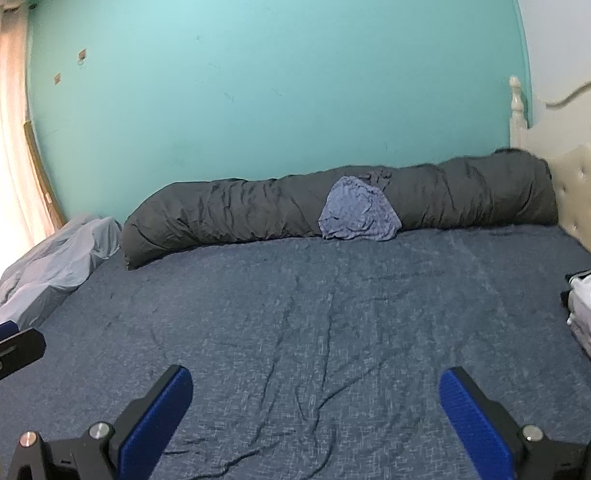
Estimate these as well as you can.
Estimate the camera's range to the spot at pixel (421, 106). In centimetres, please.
111.9

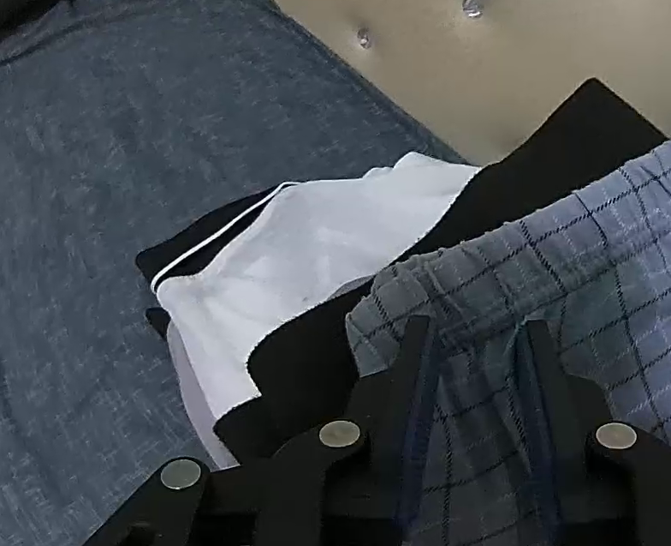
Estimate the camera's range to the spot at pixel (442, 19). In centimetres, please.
36.2

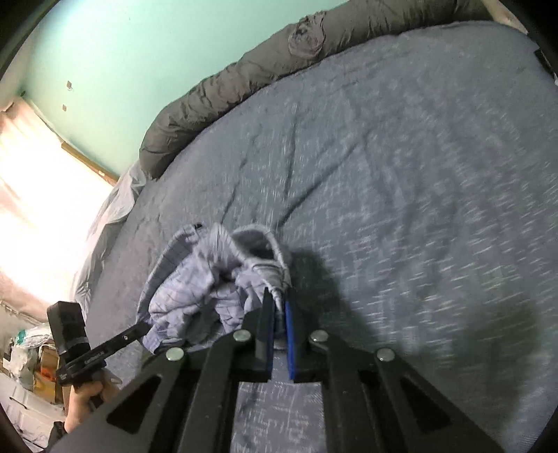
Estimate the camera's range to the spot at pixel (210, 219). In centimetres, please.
34.6

